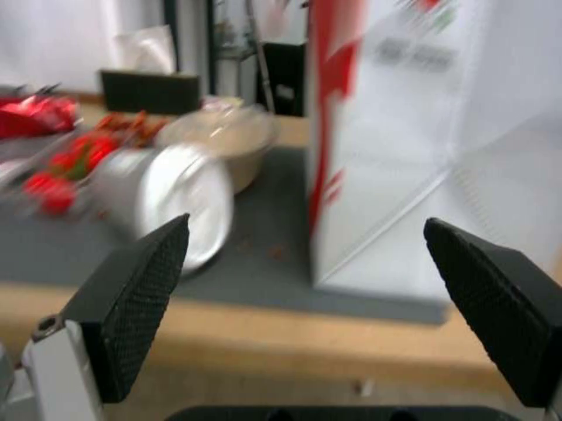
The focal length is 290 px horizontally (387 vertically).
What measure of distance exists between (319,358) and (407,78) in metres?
0.17

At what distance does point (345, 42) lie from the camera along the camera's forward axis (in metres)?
0.19

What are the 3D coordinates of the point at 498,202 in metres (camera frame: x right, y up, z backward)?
(0.157, 0.005, -0.212)

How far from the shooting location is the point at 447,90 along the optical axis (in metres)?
0.20

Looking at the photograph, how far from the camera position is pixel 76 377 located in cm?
6.1

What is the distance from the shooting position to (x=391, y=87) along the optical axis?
198mm

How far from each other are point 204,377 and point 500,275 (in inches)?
8.45

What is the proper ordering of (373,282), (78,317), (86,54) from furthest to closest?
1. (86,54)
2. (373,282)
3. (78,317)

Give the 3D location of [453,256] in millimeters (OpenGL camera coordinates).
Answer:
(59, -12, -101)

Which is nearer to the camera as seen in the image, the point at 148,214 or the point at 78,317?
the point at 78,317

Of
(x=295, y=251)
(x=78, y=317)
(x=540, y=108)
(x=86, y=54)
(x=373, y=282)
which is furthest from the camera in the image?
(x=86, y=54)

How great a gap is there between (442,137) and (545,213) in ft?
0.28

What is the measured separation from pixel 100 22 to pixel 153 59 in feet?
0.53

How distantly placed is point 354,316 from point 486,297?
6.97 inches

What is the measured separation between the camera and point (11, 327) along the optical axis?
23.0 cm

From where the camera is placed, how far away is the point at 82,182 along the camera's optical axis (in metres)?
0.38

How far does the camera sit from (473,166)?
209 mm

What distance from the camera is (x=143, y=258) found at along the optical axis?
8.9cm

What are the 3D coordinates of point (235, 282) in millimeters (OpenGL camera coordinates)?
(-48, -52, -281)

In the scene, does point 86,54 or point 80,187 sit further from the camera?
point 86,54

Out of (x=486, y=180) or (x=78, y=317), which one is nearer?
(x=78, y=317)

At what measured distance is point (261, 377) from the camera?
0.758ft

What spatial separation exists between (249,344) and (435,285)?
0.16 m
